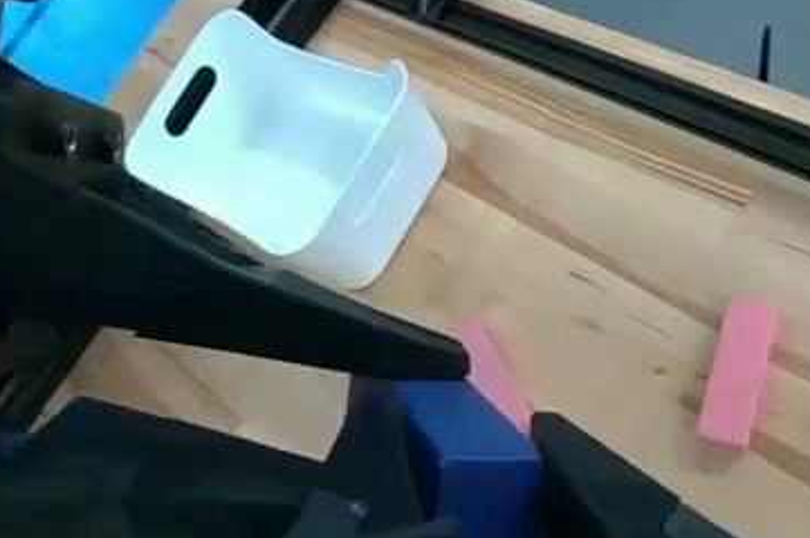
Suppose a depth sensor's output is colored so far things are bright and near things are dark. Which of the pink block seen at (750, 319) or the blue block seen at (476, 462) shows up darker? the blue block
Suppose the blue block seen at (476, 462) and the pink block seen at (750, 319) traded spots. Would the blue block seen at (476, 462) then be farther from the camera than the pink block seen at (750, 319)? yes
A lid slides in horizontally and hides the pink block seen at (750, 319) only after hiding the blue block seen at (476, 462). From which side of the image does it enter: right or left? left
If a printer prints this photo starting from its top edge, which of the blue block seen at (476, 462) or the pink block seen at (750, 319) gets printed first? the pink block
To swap the blue block seen at (476, 462) and the pink block seen at (750, 319), which way should someone at the camera slide the pink block seen at (750, 319), right or left? left
